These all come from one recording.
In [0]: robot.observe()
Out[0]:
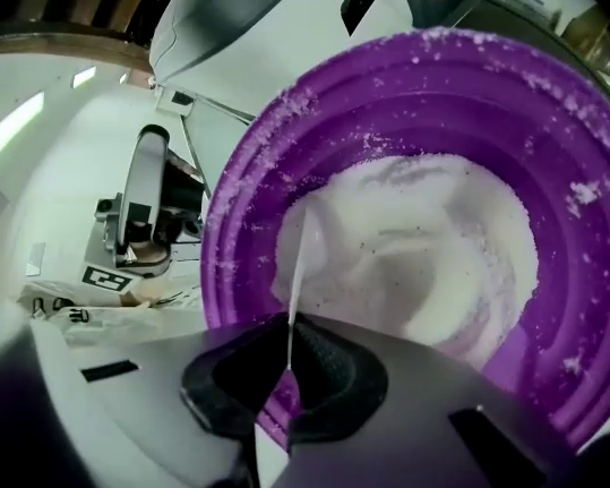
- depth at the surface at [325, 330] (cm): 8
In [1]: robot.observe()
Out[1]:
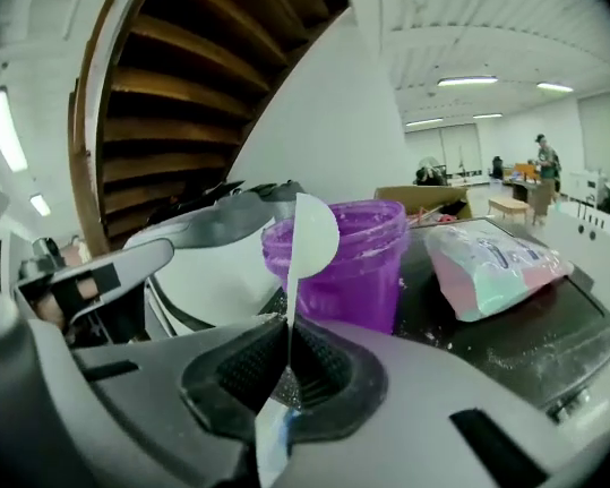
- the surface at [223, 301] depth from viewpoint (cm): 43
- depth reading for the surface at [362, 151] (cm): 126
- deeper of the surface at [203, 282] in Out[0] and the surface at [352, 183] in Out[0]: surface at [352, 183] in Out[0]
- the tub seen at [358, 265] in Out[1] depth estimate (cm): 13
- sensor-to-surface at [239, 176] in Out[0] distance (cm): 6
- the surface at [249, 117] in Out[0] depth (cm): 36
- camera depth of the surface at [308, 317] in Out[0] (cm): 10
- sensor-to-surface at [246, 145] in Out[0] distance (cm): 5
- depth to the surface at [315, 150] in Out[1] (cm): 133
